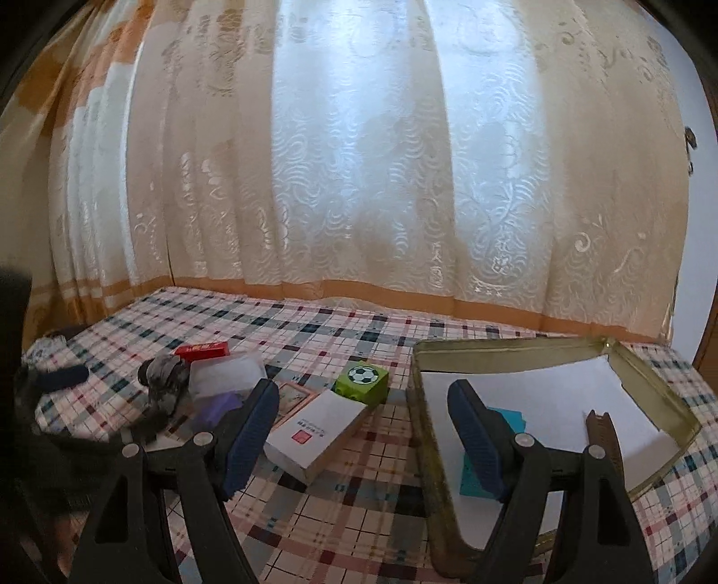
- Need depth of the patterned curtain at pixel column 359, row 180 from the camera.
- Approximately 15.3 in.
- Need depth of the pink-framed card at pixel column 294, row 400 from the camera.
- Approximately 8.8 in.
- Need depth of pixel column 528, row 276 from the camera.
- Approximately 13.7 in.
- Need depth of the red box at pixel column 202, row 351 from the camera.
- Approximately 10.1 in.
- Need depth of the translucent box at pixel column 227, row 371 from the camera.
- Approximately 9.7 in.
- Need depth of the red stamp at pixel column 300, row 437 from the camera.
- Approximately 6.9 in.
